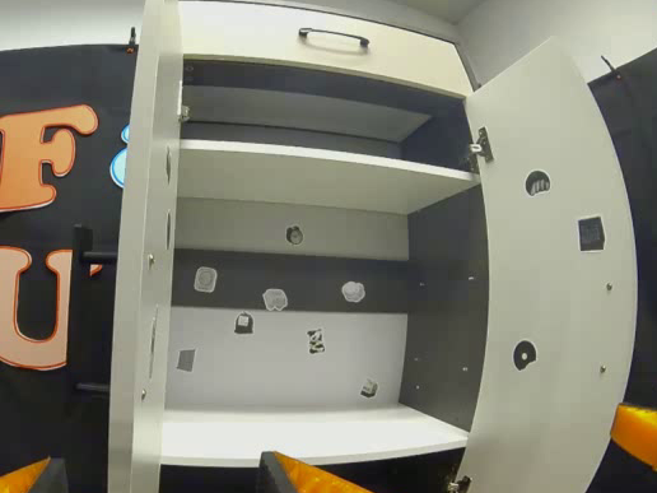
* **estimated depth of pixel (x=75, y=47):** 952 mm
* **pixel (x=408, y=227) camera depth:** 921 mm
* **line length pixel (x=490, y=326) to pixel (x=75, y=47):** 1344 mm
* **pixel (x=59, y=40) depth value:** 964 mm
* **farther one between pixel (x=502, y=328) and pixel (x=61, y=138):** pixel (x=61, y=138)
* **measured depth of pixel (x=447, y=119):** 756 mm
